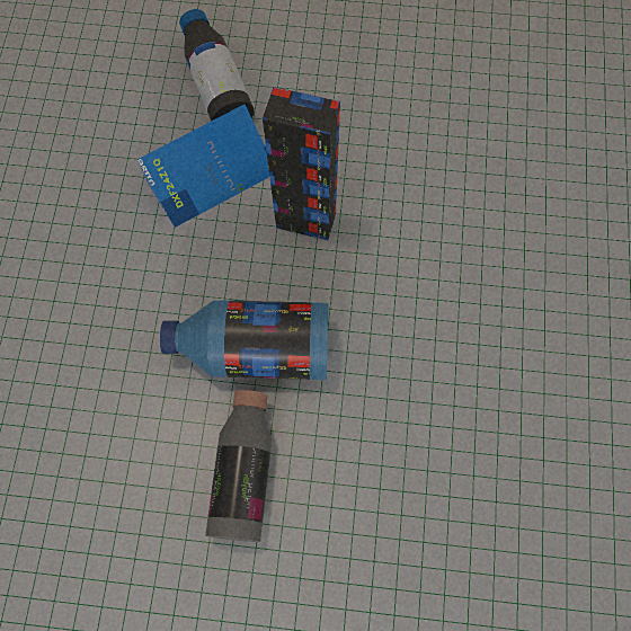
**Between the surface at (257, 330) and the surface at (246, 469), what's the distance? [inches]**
4.6 inches

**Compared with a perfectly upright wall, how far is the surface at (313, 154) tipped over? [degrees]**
0 deg

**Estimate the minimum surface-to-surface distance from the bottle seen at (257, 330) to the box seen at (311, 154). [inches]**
3.2 inches

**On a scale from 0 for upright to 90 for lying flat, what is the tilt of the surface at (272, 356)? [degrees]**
47 deg

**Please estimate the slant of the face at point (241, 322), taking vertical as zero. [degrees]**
83 deg

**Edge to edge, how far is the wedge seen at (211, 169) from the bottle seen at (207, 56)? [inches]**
0.2 inches

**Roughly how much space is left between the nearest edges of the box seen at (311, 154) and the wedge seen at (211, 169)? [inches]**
1.3 inches

